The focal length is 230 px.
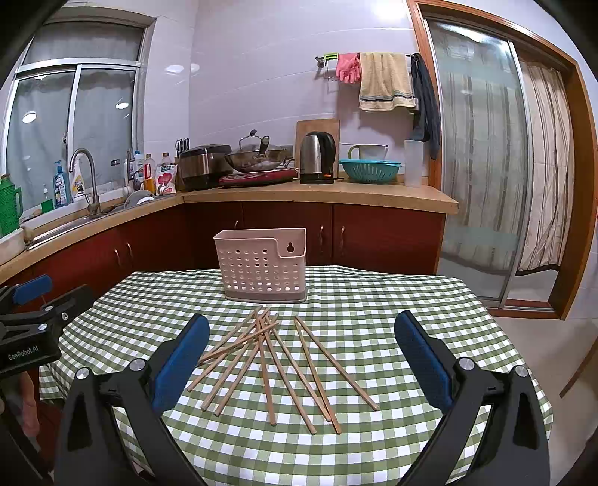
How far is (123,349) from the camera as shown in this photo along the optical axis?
308 millimetres

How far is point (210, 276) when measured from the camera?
1.944 ft

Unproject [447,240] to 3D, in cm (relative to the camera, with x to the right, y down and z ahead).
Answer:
(99.0, -7.6, 131.7)

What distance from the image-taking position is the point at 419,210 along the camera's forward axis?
2.067ft

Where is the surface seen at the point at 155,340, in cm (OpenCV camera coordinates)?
(-27.7, 16.8, 35.0)

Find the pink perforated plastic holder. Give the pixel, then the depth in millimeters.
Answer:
(261, 261), 443 millimeters

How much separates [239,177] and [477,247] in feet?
5.114

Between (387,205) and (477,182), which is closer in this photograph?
(387,205)

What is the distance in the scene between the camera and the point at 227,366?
1.018ft

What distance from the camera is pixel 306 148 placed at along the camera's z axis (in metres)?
0.909

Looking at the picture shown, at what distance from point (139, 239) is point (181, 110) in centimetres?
124.2

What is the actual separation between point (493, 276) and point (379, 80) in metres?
1.504

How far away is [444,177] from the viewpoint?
119.6 cm

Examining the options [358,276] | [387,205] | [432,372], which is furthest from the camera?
[387,205]

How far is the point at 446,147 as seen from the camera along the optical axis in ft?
3.706

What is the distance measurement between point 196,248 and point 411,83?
1.385 m

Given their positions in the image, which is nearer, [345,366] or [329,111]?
[345,366]

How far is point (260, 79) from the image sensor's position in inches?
45.60
